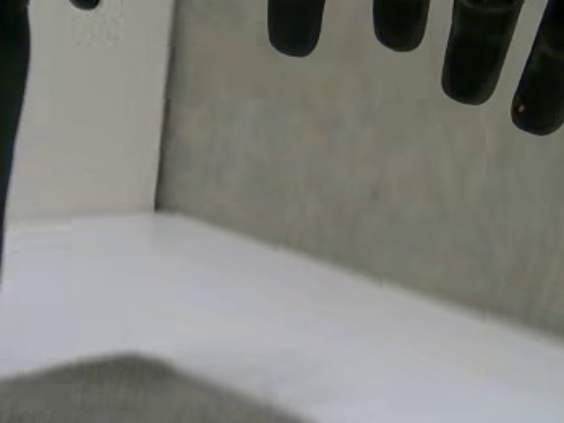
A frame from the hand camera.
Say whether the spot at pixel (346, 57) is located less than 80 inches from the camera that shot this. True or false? true
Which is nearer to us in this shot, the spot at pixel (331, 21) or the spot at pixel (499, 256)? spot at pixel (499, 256)
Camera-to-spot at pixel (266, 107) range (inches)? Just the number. 33.2
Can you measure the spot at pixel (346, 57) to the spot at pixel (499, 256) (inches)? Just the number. 11.4
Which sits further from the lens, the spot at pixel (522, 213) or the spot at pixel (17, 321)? spot at pixel (522, 213)
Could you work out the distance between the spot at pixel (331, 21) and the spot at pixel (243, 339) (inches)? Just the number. 16.4
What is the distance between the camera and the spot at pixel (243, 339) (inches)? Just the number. 21.1
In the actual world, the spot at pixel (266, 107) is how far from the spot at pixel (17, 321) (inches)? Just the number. 17.6
